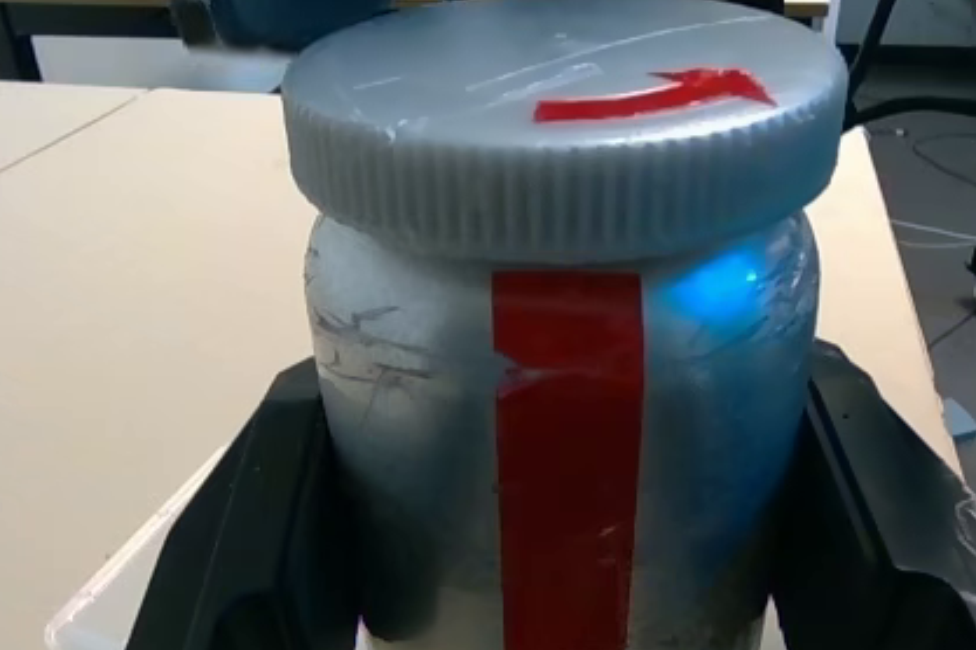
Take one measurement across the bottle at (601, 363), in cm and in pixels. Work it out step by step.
Physical span: about 5.0 cm
Endpoints: (317, 363), (806, 363)
Apparent span = 806 - 317 = 489 px
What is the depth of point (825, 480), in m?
0.094
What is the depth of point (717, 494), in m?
0.092
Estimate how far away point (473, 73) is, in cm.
8.5
